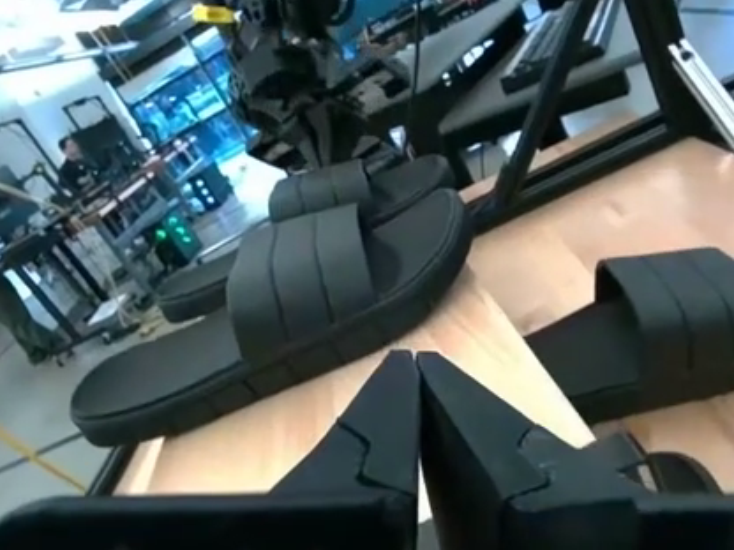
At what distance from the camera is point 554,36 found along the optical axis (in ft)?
3.15

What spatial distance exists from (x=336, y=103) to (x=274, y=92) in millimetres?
61

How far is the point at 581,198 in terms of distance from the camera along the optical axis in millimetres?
663

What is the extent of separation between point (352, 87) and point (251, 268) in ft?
0.91

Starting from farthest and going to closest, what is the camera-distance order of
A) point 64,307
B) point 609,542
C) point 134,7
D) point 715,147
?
point 134,7 > point 64,307 > point 715,147 > point 609,542

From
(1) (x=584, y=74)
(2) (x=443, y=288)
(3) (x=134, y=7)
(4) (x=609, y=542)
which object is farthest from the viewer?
(3) (x=134, y=7)

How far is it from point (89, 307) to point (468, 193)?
13.718 ft

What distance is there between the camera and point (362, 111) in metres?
0.53

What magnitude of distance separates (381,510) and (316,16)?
54.7cm

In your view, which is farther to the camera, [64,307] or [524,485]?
[64,307]

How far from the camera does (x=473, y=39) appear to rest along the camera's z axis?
115.2 cm

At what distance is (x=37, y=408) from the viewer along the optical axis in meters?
3.55

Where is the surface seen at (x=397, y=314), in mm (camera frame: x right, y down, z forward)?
(15, 19, 276)

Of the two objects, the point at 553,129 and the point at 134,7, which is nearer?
the point at 553,129

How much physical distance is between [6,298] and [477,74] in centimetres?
395.7

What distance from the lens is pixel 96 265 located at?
4.23m

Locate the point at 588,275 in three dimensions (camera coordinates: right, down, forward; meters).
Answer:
(0.204, 0.001, 0.527)

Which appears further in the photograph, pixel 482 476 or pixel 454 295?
pixel 454 295

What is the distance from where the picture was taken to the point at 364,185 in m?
0.39

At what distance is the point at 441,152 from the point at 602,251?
19.30 inches

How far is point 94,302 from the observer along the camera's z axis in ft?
14.21

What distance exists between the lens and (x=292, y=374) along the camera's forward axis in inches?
11.25

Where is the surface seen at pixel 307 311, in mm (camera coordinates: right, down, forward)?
(-29, 18, 278)
